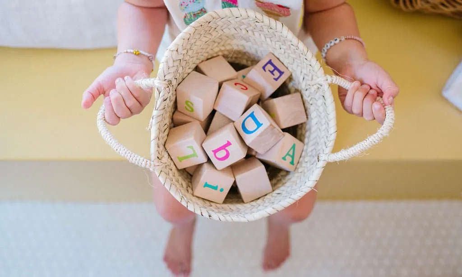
Width of the wooden block at (258, 129) please.
A: 22 millimeters
B: 41 millimeters
B
Before I go further, how long is the beaded bracelet at (338, 41)?
A: 30 millimeters
B: 17 millimeters
C: 52 millimeters
C
Give an estimate of the distance between the beaded bracelet at (338, 41) and the wooden block at (258, 129).
A: 72 millimeters
B: 34 millimeters
C: 155 millimeters
C
